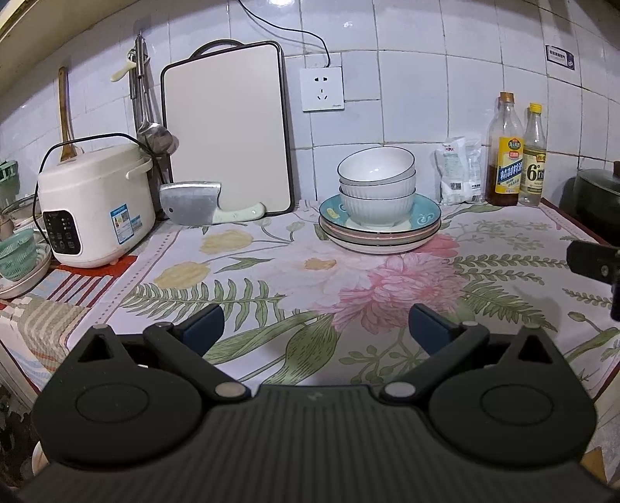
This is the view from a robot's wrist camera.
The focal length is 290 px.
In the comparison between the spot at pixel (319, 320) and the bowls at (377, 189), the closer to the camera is the spot at pixel (319, 320).
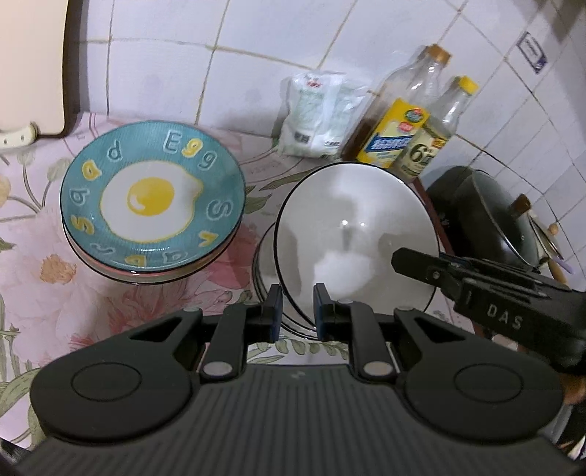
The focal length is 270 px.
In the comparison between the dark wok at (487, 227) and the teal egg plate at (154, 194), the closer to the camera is the teal egg plate.
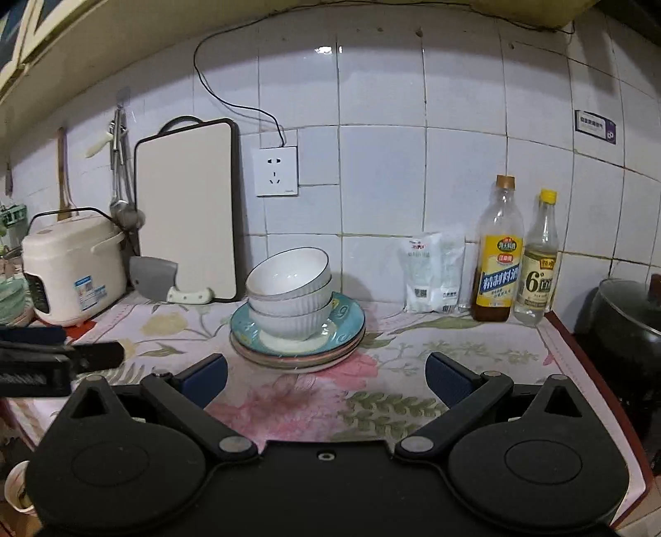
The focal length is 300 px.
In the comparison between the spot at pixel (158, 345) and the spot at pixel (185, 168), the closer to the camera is the spot at pixel (158, 345).
